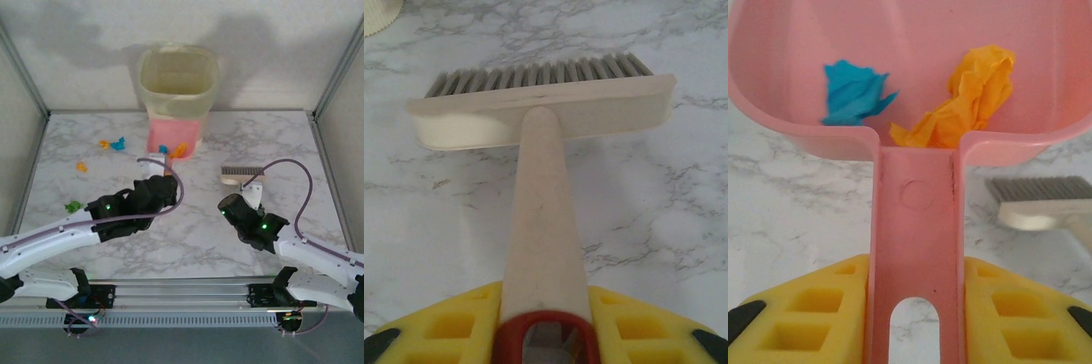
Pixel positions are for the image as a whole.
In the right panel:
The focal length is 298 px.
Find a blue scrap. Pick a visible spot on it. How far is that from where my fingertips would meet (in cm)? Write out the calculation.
Where the fingertips would meet: at (917, 273), depth ≈ 9.5 cm
Blue scrap: at (855, 91), depth ≈ 13.0 cm
Ahead = object depth - fingertip depth = 13.0 - 9.5 = 3.5 cm
Right of the fingertips ≈ -2.7 cm
Down from the fingertips ≈ -6.9 cm
Straight-line distance = √(ahead² + right² + down²) = √(3.5² + (-2.7)² + (-6.9)²) = 8.2 cm
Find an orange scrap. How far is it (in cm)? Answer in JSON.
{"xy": [972, 99], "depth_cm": 11.8}
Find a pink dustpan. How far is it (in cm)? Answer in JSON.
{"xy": [1052, 91], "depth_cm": 12.8}
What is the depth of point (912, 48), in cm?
13.4
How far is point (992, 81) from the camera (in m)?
0.119
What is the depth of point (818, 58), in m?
0.133
